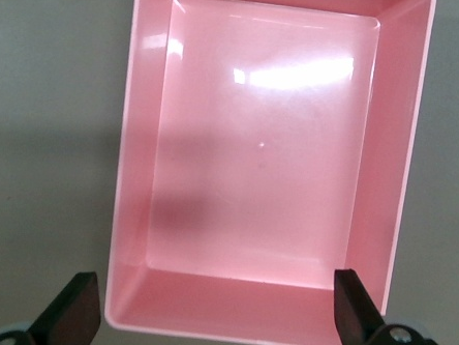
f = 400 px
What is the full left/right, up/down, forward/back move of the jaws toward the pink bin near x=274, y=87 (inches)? 1.8 inches right, 3.0 inches up, 10.6 inches forward
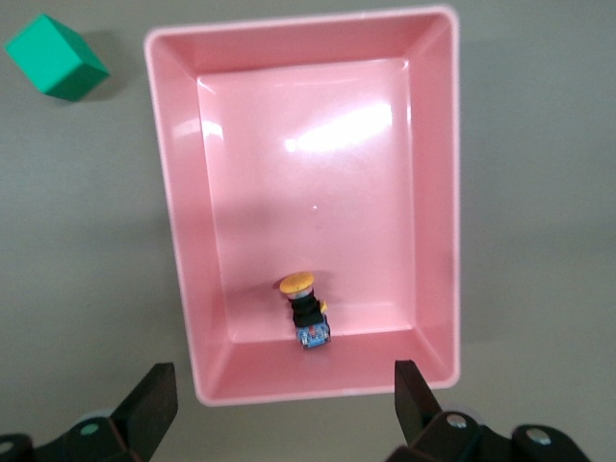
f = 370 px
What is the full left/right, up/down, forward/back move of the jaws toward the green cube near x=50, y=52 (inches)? 8.6 inches left, 7.8 inches up, 7.5 inches forward
